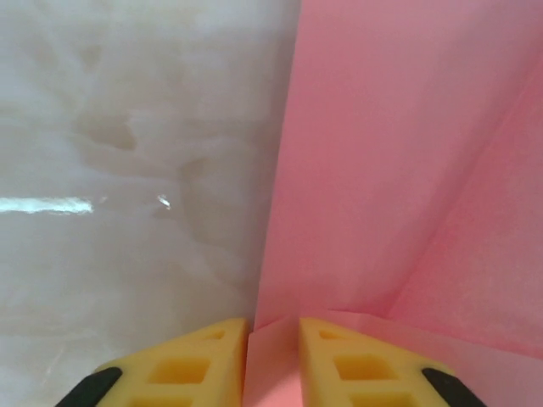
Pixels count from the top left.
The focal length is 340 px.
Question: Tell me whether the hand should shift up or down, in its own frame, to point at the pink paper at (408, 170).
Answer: up

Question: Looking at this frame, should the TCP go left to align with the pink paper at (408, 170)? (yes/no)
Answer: no

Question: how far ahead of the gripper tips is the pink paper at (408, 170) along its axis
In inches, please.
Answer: 0.7

